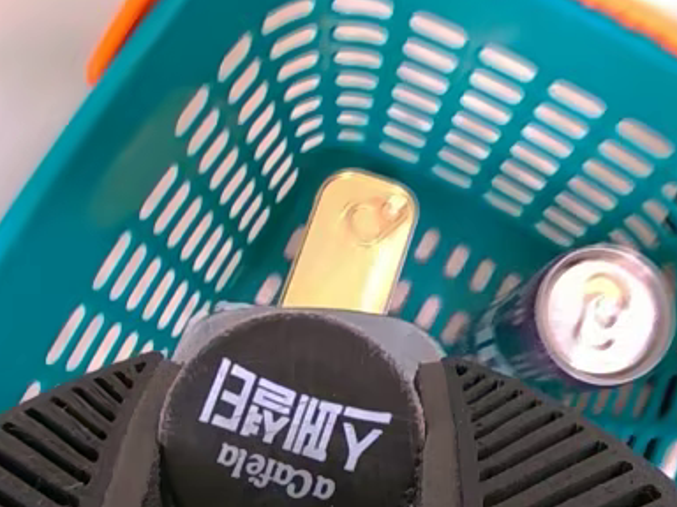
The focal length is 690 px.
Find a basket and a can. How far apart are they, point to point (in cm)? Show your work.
Basket: at (388, 39), depth ~ 31.8 cm
Can: at (591, 321), depth ~ 26.8 cm
Offset across the image ~ 15.1 cm
Depth offset = 31.8 - 26.8 = 5.0 cm
Total distance = sqrt(offset across the image**2 + depth offset**2) = sqrt(15.1**2 + 5.0**2) = 15.9 cm
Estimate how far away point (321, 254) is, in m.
0.37
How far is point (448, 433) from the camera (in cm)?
10.2
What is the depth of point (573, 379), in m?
0.27
